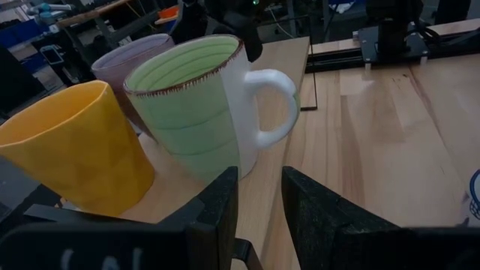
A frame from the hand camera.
### Is it true that the ribbed pale purple mug seen at x=114, y=66 is anywhere but the right half of the image?
Yes.

### To move the view from the ribbed pale purple mug seen at x=114, y=66 over to the green mug seen at x=192, y=88, should the camera pan right or left?
Right.

### Suppose the green mug seen at x=192, y=88 gets towed away from the white handle. Which side of the green mug seen at x=192, y=88 is at the back, left or right?
Right.

### In a depth map where nearer surfaces are rendered brighter, which of the green mug seen at x=192, y=88 or the ribbed pale purple mug seen at x=114, y=66 would appear brighter?
The green mug.

